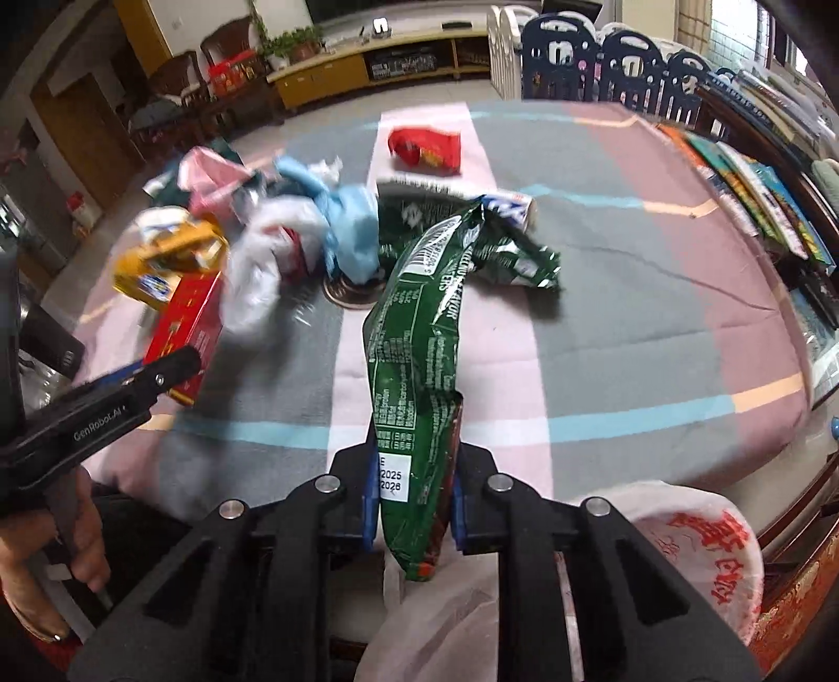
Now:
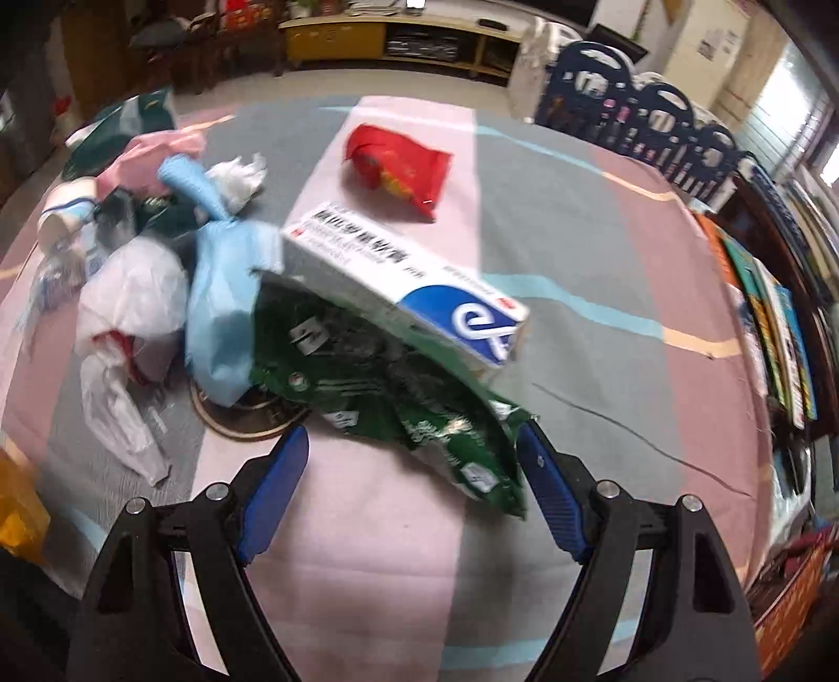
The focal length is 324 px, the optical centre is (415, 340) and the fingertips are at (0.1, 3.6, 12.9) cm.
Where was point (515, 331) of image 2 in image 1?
[527, 208]
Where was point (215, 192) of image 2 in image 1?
[318, 179]
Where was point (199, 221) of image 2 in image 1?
[311, 194]
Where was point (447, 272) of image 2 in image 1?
[476, 189]
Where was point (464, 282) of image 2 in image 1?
[489, 193]
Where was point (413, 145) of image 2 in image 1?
[434, 133]
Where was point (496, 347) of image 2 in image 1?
[517, 217]
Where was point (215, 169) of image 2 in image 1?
[309, 169]
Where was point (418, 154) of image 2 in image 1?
[439, 137]
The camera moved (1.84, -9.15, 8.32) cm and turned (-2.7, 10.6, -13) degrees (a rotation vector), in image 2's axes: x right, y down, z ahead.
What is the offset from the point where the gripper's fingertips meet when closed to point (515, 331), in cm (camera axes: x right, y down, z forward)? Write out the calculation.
In image 1: (527, 208)
Lens distortion: too large to triangulate
Depth by eye ~ 15.3 cm
Right of the camera ~ 4.9 cm
Down from the camera ~ -0.4 cm
Offset = (right, down, depth) - fingertips = (4.9, -0.4, 15.3) - (0.1, 3.6, 12.9) = (4.8, -4.0, 2.4) cm
Would the fingertips close on that exact spot? no
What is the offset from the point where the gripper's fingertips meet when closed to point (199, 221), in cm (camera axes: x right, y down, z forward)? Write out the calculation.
In image 1: (311, 194)
Lens distortion: large, but it has little effect on this depth
With the camera's turn undone = (311, 194) rotated by (2.7, -10.6, 13) degrees = (279, 135)
Parallax in y = 135 - 221 = -86 px
Pixels from centre = 135 - 340 = -205 px
Depth = (focal length * move down - pixels from centre * move ahead) / parallax = (324 * (-9.15) - (-205) * 8.32) / (-86) = (-2964.6 - (-1705.6)) / (-86) = -1259 / (-86) = 14.6 cm
Right of the camera ~ -12.4 cm
Down from the camera ~ -6.8 cm
Offset = (right, down, depth) - fingertips = (-12.4, -6.8, 14.6) - (0.1, 3.6, 12.9) = (-12.5, -10.4, 1.7) cm
Would the fingertips close on that exact spot? no
